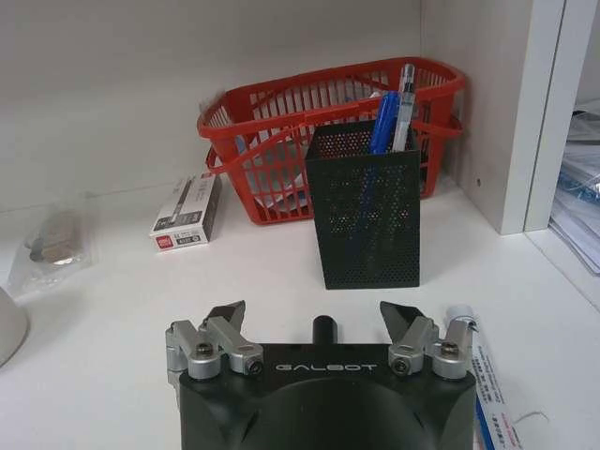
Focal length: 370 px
point-to-point distance the small box at (188,211)–the red basket at (282,123): 0.157m
sensor-to-red basket at (282,123) distance: 0.310m
the blue pen at (383,124) → pixel (552,137) length: 0.123m
